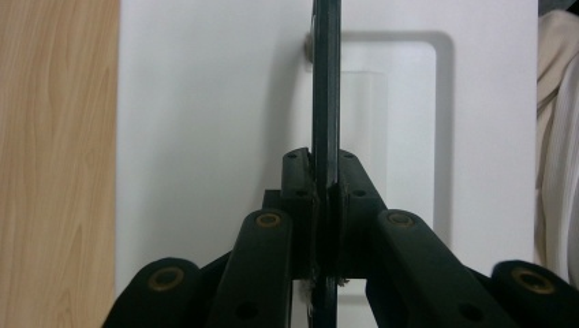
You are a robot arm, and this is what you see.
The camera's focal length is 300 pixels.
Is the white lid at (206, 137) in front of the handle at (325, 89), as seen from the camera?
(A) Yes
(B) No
(B)
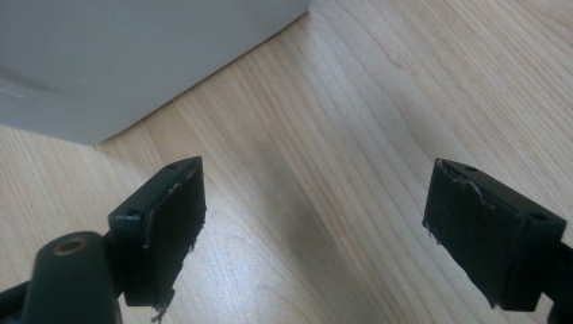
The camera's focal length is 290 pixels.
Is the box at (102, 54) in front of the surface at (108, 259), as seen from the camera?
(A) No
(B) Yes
(A)
